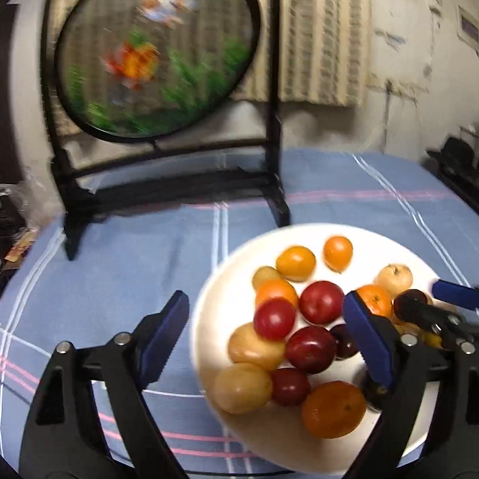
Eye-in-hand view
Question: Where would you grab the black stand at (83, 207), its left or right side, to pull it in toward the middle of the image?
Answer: right

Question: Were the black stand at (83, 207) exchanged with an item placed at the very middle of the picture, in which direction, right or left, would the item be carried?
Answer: left

